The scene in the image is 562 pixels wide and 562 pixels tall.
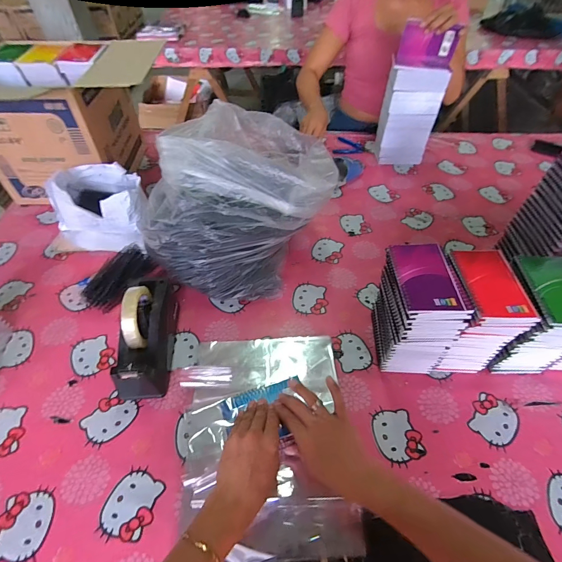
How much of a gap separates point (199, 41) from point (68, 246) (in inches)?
67.74

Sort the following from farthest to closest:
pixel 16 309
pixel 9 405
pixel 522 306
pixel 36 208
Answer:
pixel 36 208 > pixel 16 309 > pixel 9 405 > pixel 522 306

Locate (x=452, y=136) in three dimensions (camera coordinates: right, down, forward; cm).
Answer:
(61.9, -52.2, 121.1)

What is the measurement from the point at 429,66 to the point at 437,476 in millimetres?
959

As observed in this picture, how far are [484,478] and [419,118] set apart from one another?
0.889 metres

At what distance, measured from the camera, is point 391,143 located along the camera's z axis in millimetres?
1025

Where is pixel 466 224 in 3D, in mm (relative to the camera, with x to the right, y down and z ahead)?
(503, -152, 910)

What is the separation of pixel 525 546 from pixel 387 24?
129.5 cm

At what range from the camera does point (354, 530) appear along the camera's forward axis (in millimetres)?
472

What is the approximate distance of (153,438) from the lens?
54.9cm

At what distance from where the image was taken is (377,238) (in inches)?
33.59

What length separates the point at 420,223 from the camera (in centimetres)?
89.6

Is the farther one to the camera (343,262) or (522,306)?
(343,262)

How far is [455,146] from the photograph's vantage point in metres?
1.175

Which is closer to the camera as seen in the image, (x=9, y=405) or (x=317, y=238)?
(x=9, y=405)

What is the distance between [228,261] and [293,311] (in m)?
0.171

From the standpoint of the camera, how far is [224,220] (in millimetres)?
627

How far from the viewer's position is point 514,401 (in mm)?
601

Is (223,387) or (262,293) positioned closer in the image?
(223,387)

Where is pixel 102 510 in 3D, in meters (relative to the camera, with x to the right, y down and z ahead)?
(-0.258, 0.332, 0.486)

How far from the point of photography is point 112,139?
88.9cm

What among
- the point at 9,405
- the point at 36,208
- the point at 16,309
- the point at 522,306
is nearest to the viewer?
the point at 522,306

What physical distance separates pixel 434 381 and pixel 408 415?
0.088 m
